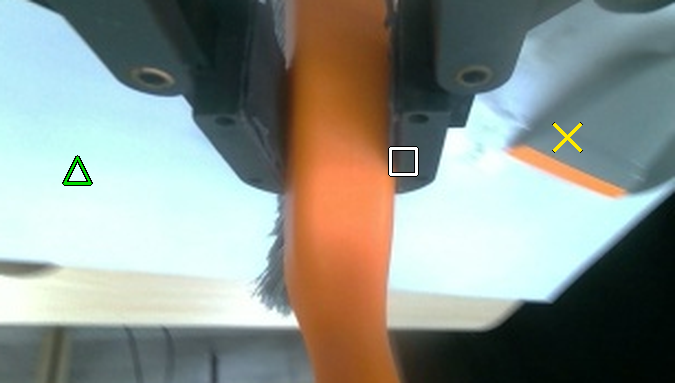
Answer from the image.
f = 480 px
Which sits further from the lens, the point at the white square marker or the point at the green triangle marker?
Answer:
point at the green triangle marker
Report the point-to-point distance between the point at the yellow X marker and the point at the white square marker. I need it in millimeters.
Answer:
330
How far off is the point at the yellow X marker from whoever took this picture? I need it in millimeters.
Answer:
367
